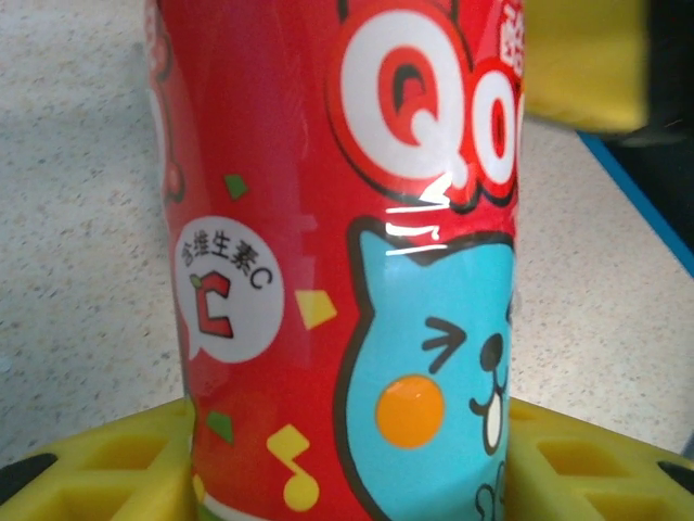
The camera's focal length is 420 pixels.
depth of the spot at pixel <651, 325>
I need it in mm. Format: JSON
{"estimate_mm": 433}
In this picture, how far from the camera is the spot at pixel <76, 379>? I need it in mm. Format: JSON
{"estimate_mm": 209}
Depth reading at the spot at pixel <145, 419>? I need it in mm. Format: JSON
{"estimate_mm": 75}
